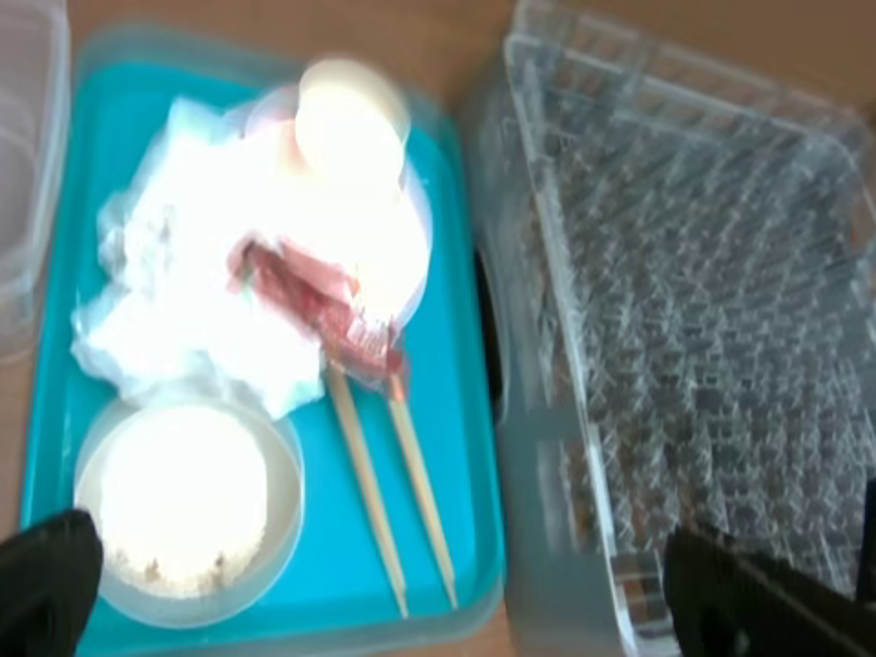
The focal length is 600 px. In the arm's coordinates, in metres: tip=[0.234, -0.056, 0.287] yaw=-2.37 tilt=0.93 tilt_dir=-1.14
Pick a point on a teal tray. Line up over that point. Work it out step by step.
Teal tray: pixel (323, 612)
Where the gripper would land: (176, 568)
Gap right in the picture ≈ 0.094 m
Gap up in the picture ≈ -0.023 m
Picture right, in the arm's axes = (cos(yaw), sin(yaw)) = (cos(-2.37), sin(-2.37)) = (-0.717, -0.697)
Picture up, in the arm's axes = (-sin(yaw), cos(yaw)) = (0.697, -0.717)
Move = gap right × picture right + gap up × picture up = 0.094 × (-0.717, -0.697) + (-0.023) × (0.697, -0.717) = (-0.083, -0.049) m
Goal = tip + move = (0.234, -0.056) + (-0.083, -0.049) = (0.151, -0.105) m
Distance to move = √((-0.083)² + (-0.049)²) = 0.096 m
Already lined up (within 0.02 m)? 0.096 ≥ 0.02, so no
